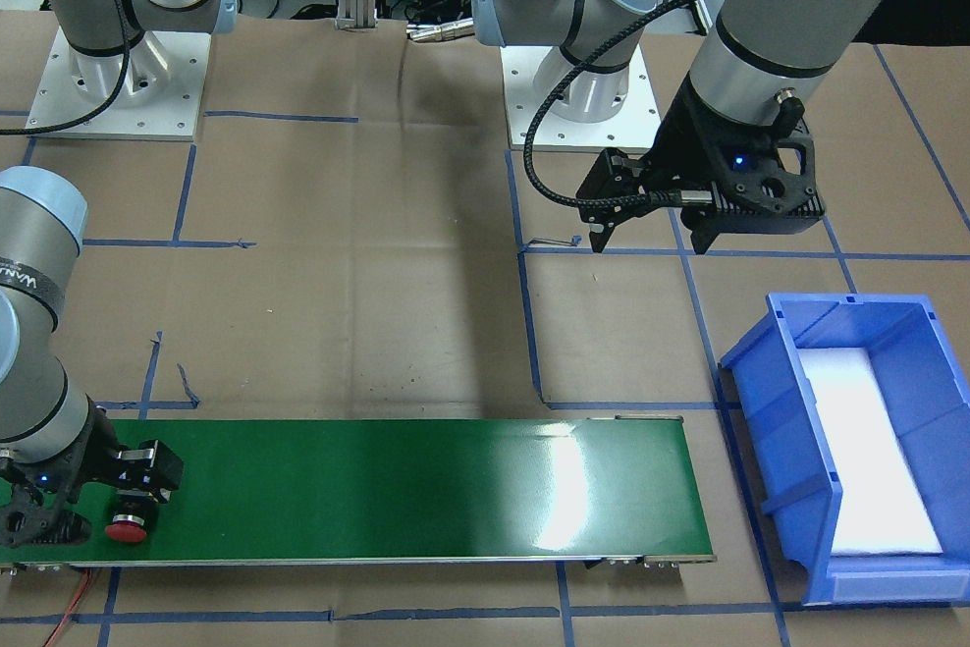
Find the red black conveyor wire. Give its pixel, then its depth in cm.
(85, 574), 73.4 cm
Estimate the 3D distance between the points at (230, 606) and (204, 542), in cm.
9.3
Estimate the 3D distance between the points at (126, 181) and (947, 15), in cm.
224.7
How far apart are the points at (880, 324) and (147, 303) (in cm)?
93.4
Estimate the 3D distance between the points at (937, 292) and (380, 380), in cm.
81.8
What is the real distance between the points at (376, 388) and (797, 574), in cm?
52.8
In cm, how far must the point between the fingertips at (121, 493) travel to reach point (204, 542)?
9.7
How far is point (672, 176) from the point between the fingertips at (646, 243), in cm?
10.1
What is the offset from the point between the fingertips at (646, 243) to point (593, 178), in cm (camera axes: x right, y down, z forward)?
-6.5, -4.5, -6.6
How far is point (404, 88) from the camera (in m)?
1.134
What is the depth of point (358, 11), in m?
1.155
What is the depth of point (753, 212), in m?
0.419
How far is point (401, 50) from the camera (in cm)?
115.5
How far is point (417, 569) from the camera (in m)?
0.763
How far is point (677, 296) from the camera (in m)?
0.958
